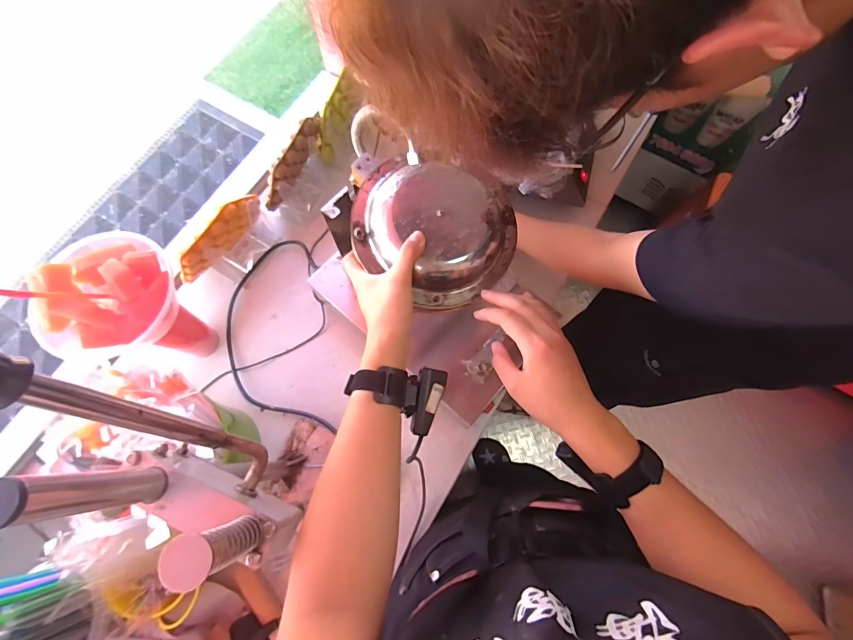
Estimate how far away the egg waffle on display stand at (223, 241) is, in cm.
64.0
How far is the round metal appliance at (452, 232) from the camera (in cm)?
46.0
